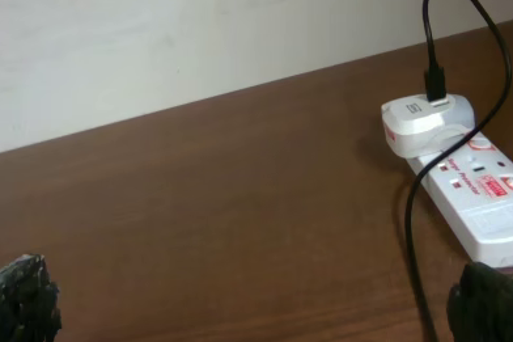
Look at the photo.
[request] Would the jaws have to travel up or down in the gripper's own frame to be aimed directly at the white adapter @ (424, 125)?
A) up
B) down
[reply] B) down
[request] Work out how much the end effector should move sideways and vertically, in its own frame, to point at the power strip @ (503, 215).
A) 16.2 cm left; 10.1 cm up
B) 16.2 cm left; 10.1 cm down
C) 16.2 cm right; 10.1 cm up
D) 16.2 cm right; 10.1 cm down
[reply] D) 16.2 cm right; 10.1 cm down
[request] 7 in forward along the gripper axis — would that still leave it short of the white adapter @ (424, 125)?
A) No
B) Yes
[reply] B) Yes
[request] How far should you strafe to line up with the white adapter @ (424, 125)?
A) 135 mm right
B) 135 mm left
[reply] A) 135 mm right
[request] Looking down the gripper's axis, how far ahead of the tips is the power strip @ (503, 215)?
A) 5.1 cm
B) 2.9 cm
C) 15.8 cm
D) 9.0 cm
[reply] C) 15.8 cm
